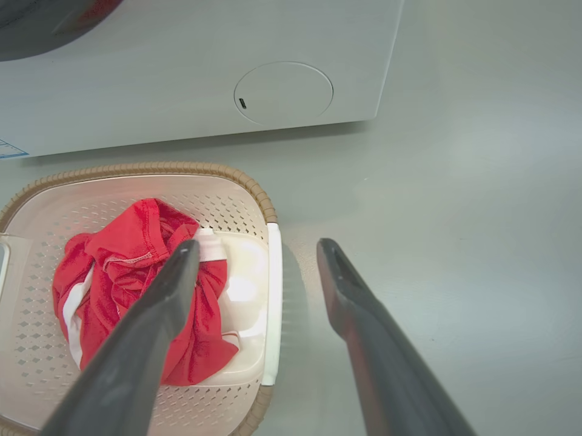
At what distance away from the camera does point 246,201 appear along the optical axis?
11.57 inches

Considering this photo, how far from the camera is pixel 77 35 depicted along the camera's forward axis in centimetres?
23.8

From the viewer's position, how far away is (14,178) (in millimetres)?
411

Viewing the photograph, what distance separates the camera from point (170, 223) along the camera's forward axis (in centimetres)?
30.7

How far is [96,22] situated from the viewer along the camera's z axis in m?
0.23

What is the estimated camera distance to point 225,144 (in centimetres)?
39.0

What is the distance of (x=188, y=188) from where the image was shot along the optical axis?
302 mm

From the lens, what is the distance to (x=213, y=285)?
12.43 inches

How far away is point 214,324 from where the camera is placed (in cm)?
28.6
